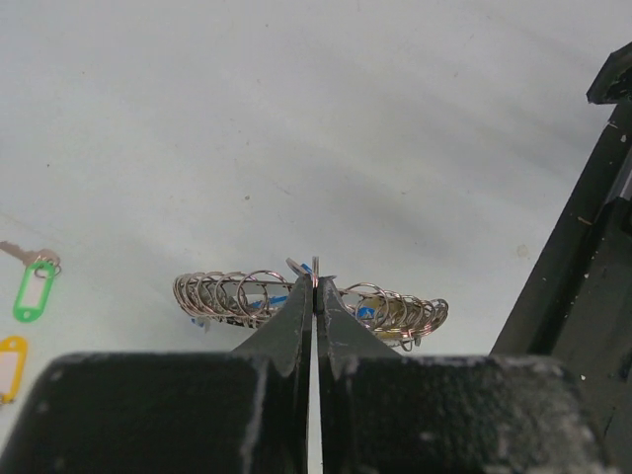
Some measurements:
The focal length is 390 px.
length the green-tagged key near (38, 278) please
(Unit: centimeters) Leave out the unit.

4.9

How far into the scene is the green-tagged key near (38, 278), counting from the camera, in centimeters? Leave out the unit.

30.9

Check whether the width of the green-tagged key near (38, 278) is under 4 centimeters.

yes

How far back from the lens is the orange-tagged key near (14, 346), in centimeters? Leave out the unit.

29.2

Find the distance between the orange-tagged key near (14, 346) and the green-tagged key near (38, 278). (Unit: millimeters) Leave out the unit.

53

